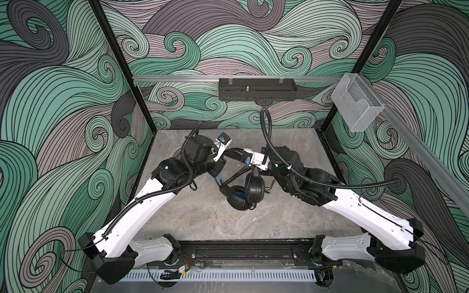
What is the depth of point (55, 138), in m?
0.571
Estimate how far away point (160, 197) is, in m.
0.421
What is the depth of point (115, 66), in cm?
88.1
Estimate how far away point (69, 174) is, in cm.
62.4
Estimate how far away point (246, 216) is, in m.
0.862
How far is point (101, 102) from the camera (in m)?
0.784
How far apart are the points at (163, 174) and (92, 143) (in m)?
0.498
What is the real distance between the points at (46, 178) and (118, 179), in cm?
35.9
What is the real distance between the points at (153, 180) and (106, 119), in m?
0.572
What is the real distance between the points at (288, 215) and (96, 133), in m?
0.944
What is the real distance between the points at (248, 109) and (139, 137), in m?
0.709
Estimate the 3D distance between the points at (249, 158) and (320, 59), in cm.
74.8
